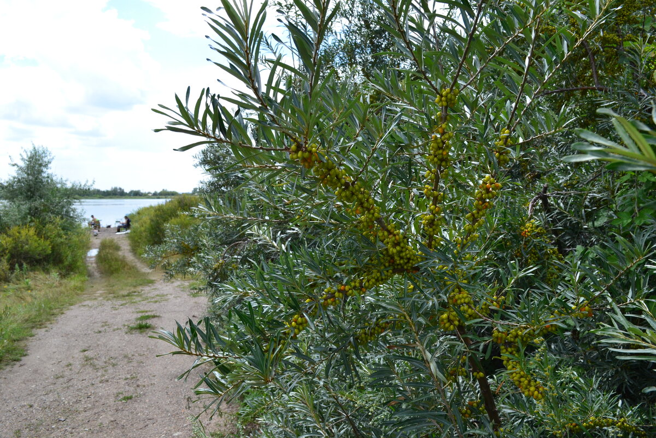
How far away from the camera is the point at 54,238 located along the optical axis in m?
11.9

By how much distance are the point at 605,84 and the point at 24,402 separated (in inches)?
264

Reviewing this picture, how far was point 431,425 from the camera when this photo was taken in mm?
1002

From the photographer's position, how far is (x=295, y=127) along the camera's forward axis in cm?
78

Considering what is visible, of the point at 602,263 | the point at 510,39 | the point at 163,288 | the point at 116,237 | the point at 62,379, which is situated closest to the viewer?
the point at 510,39

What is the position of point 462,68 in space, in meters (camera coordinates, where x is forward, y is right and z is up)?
(1.09, 0.37, 0.41)

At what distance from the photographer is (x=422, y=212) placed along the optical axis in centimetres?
108

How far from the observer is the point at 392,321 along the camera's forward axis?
102cm

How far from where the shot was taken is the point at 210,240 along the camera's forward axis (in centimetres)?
372

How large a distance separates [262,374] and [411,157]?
669mm

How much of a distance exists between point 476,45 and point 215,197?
126cm

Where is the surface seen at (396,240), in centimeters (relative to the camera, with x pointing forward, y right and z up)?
(96, 17, -5)

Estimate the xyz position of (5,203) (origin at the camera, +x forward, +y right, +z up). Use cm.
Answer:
(1262, -1027, 50)

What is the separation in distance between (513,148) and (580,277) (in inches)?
22.3

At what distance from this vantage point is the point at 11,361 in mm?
6156

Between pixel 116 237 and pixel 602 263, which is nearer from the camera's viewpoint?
pixel 602 263

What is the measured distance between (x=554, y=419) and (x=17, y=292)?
11456 millimetres

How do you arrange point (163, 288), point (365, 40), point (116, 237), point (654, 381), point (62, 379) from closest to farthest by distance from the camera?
point (654, 381) < point (365, 40) < point (62, 379) < point (163, 288) < point (116, 237)

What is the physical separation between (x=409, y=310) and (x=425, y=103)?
54 cm

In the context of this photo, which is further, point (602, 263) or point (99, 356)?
point (99, 356)

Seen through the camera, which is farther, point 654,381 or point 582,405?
point 654,381

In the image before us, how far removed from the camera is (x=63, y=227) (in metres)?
13.4

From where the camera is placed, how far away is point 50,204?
13398 millimetres
